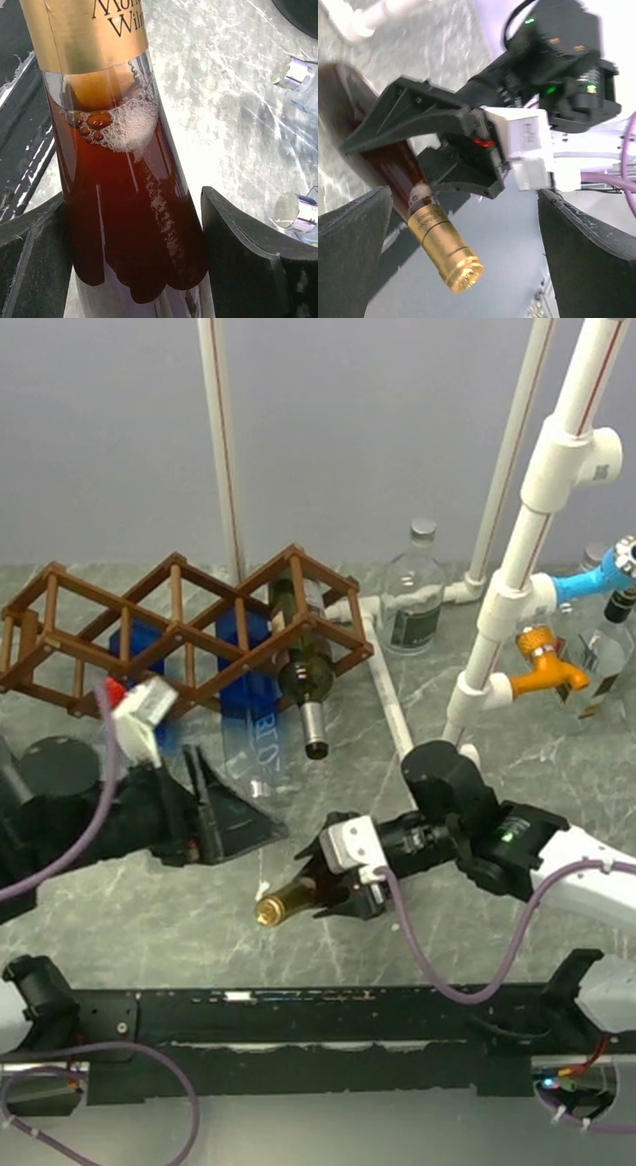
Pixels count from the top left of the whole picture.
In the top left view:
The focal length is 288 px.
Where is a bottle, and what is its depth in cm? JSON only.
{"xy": [125, 172], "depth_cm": 9.9}
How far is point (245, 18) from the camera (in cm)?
42.7
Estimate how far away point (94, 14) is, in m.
0.080
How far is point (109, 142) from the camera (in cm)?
9.6
